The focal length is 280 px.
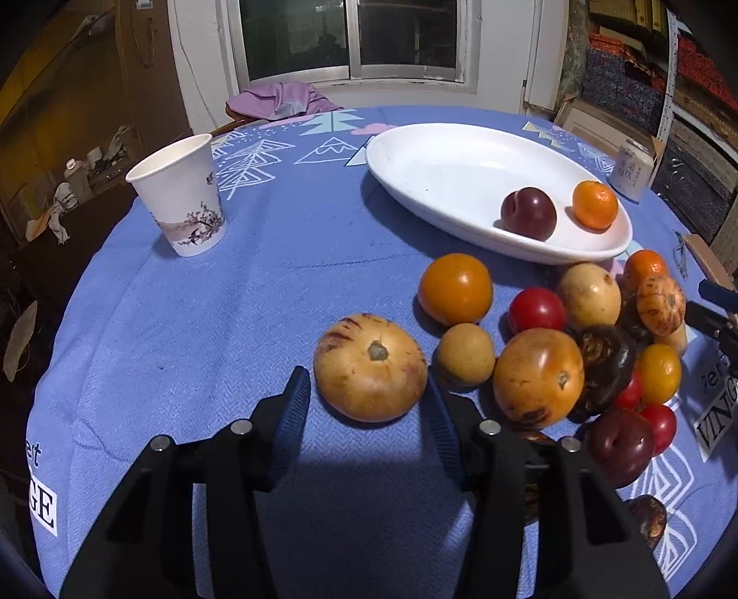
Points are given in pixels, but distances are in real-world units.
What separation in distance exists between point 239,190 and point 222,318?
0.583 ft

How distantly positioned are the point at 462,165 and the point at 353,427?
0.898 feet

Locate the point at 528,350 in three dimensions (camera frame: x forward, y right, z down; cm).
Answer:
(9.8, 6.5, 1.9)

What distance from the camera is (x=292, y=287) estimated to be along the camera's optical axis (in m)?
0.17

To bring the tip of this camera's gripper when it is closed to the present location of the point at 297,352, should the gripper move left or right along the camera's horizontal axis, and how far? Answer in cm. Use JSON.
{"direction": "left", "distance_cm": 3.4}

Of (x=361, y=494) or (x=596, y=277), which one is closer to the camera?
(x=361, y=494)

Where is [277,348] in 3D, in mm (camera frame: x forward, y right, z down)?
(141, -45, 23)

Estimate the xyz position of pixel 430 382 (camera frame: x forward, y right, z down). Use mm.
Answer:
(107, 26, 31)

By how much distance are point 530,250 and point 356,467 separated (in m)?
0.14

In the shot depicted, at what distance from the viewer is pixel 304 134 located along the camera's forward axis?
1.203 ft

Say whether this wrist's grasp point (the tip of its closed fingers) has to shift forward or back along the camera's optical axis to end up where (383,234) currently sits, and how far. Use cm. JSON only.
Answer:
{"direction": "forward", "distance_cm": 6.7}

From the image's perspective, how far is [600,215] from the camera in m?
0.17

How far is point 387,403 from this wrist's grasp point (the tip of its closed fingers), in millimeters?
34

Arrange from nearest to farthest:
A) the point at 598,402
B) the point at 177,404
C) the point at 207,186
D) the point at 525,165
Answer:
the point at 598,402 → the point at 177,404 → the point at 207,186 → the point at 525,165

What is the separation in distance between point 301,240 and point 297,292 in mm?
51

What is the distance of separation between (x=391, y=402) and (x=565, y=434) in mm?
93

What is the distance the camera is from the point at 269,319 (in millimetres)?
153

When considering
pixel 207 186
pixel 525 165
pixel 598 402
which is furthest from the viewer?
pixel 525 165

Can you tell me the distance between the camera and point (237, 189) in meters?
0.27

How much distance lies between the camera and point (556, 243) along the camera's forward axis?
0.590 ft

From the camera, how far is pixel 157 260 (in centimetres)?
19.4

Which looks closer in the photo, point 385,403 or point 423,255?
point 385,403

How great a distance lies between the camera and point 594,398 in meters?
0.09

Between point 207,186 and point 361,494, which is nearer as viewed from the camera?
point 361,494

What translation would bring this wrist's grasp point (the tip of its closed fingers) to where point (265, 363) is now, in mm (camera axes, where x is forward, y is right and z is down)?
(5, -50, -5)

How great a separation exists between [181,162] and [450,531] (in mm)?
246

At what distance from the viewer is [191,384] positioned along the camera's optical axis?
0.12 metres
